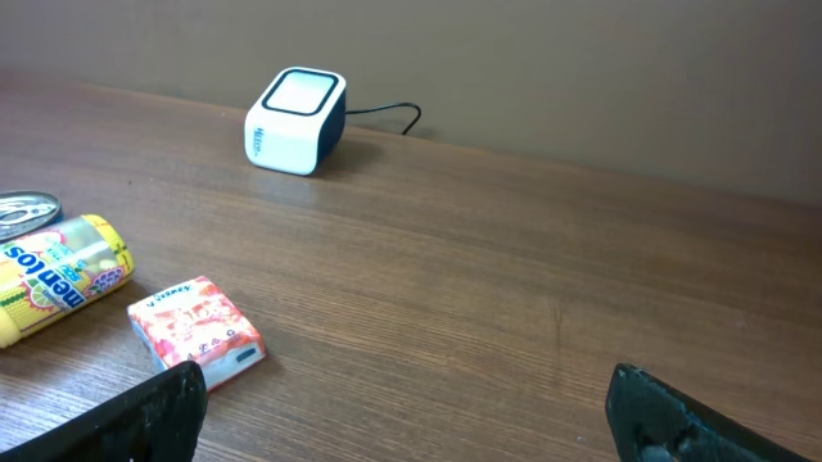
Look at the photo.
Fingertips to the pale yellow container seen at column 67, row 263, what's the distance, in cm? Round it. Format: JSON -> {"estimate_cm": 28}
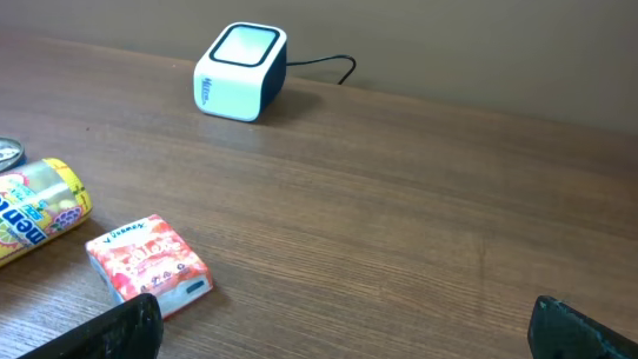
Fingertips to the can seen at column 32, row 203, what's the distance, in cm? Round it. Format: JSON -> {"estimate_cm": 28}
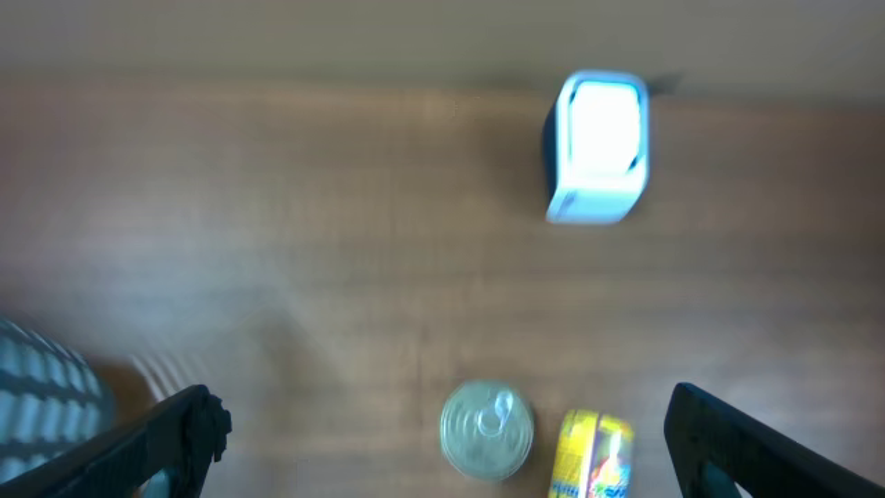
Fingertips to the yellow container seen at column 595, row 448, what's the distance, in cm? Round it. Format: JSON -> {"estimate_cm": 30}
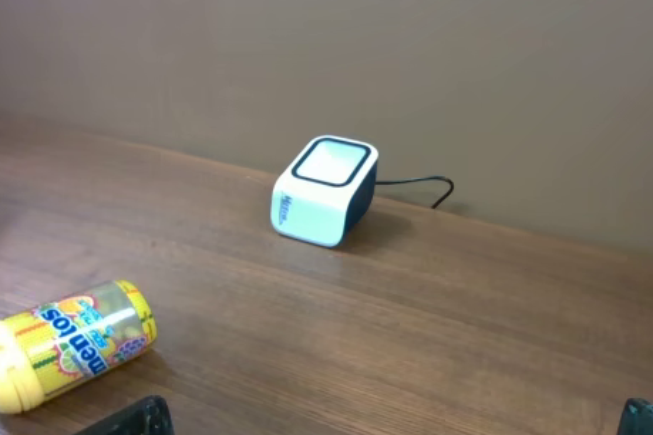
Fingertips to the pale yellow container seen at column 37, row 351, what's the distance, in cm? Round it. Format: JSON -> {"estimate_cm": 28}
